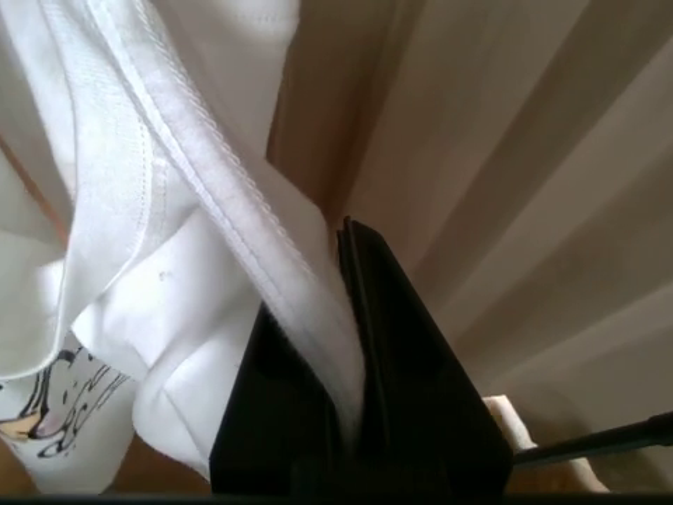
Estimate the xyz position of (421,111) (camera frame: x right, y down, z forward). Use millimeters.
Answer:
(121, -202, 656)

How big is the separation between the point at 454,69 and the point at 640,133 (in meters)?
0.217

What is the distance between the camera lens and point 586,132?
21.00 inches

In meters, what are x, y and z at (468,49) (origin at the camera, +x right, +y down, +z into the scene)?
(0.157, -0.241, 0.545)

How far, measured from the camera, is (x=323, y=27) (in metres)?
0.656

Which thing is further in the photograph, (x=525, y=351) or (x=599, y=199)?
(x=525, y=351)

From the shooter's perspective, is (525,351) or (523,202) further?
(525,351)

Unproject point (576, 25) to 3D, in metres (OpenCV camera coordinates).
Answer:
(0.242, -0.228, 0.469)

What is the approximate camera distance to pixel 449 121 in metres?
0.640

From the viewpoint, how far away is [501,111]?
0.584m

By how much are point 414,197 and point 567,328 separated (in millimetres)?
336

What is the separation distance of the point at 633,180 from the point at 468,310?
43.6 centimetres

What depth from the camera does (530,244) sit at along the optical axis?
2.354 feet

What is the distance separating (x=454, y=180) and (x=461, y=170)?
0.96 inches

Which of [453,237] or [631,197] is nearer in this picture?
[631,197]

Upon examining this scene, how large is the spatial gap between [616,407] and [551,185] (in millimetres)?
526

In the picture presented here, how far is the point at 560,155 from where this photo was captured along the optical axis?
0.572 metres

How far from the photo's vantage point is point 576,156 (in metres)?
0.563

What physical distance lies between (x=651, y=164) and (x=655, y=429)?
0.291 m

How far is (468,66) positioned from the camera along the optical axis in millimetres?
564

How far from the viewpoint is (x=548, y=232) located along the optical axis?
684 mm
